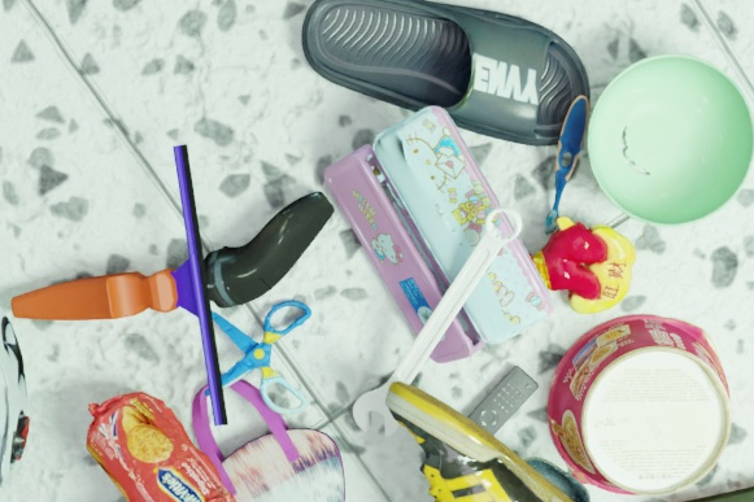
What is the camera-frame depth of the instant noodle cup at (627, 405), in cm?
110.6
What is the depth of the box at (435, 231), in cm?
105.4
